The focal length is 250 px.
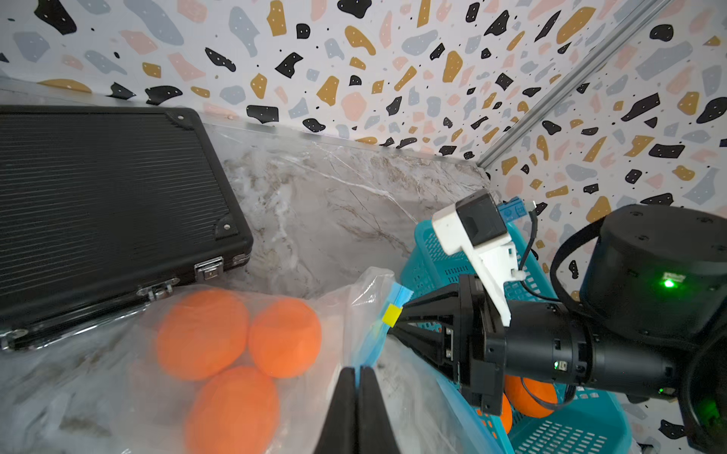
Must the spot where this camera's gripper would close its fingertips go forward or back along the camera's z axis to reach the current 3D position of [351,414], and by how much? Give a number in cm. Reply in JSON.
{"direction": "back", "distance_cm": 2.4}

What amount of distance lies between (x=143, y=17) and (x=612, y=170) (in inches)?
34.31

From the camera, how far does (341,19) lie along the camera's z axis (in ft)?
1.243

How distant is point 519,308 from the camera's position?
205 mm

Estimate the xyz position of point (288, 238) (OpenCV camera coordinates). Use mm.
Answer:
(-106, 3, 379)

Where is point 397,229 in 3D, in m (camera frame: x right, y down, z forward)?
(0.074, -0.012, 0.490)

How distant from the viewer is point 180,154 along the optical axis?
11.87 inches

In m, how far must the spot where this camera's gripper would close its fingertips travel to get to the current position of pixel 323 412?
0.142

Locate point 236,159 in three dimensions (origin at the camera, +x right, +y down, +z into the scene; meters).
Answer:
(-0.195, -0.114, 0.406)

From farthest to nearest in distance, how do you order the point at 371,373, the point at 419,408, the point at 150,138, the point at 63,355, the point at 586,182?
the point at 586,182, the point at 419,408, the point at 150,138, the point at 63,355, the point at 371,373

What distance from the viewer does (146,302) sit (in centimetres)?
25.6

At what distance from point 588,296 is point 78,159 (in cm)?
45.2

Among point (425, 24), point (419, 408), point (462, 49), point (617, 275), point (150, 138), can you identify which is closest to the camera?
point (617, 275)

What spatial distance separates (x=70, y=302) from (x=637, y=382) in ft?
1.349

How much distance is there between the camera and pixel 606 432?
14.03 inches

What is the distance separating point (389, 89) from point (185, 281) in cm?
46.7

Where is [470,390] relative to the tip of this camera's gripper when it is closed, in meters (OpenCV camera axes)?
(0.081, 0.055, 0.091)

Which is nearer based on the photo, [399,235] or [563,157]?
[399,235]

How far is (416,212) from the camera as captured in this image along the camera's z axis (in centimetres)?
54.1

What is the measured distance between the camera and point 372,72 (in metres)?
0.466

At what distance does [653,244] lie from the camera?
0.458ft

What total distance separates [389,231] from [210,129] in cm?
34.3

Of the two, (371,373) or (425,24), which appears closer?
(371,373)

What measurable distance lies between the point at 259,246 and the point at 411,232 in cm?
28.5

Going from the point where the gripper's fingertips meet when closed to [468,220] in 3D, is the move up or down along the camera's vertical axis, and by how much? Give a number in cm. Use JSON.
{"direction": "up", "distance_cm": 6.1}

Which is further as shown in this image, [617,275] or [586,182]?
[586,182]

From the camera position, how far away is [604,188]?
58.2 cm
